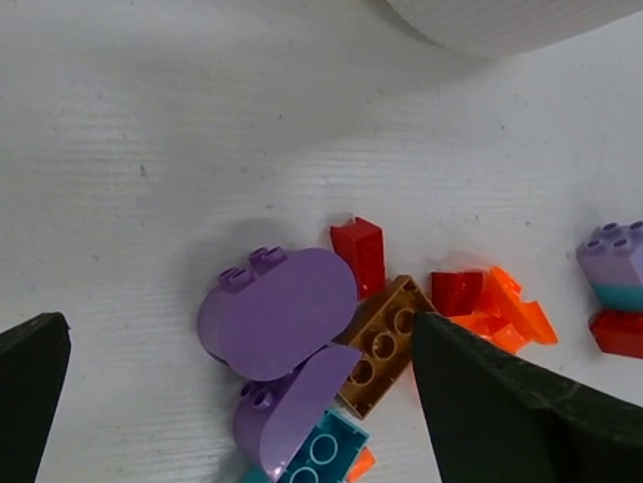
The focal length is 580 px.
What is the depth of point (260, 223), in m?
0.256
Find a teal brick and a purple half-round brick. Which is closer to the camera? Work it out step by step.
Teal brick: pixel (639, 299), depth ≈ 30.8 cm
Purple half-round brick: pixel (272, 312), depth ≈ 22.5 cm
Compare the depths: 22.5 < 30.8
Closer to the camera: purple half-round brick
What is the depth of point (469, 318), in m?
0.274
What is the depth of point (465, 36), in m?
0.251
